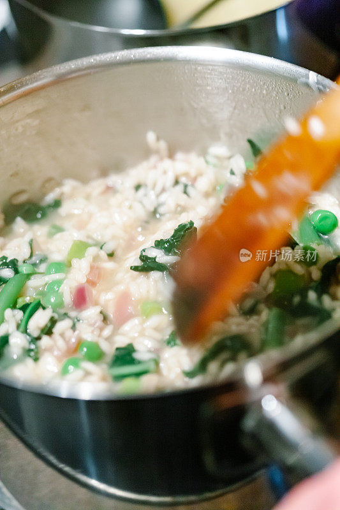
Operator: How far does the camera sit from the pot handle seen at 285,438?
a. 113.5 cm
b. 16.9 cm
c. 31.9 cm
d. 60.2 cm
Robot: c
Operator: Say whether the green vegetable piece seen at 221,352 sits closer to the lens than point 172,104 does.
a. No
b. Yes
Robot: b
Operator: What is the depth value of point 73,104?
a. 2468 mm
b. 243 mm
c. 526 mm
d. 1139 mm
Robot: c
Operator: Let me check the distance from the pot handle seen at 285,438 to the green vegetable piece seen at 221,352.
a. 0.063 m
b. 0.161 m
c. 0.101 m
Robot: c
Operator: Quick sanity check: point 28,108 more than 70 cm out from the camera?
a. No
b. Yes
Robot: a
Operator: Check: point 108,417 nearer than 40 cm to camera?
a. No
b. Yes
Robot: b
